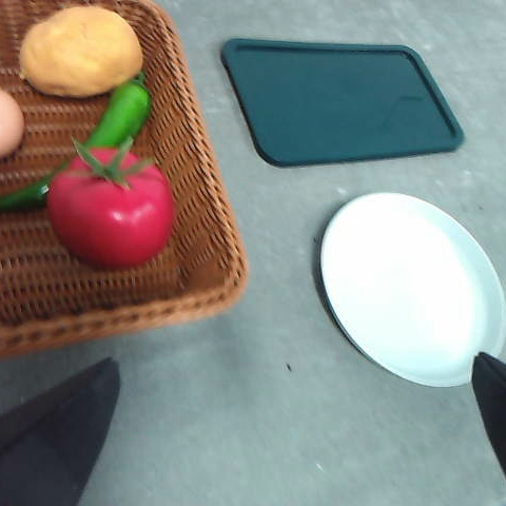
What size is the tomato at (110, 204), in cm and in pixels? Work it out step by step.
True span ≈ 8.1 cm
Edges: (109, 267), (111, 149)
Apparent span = √((111 − 109)² + (267 − 149)²) = 118 px
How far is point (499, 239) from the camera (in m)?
0.53
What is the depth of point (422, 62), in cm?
62.2
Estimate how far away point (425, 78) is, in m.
0.61
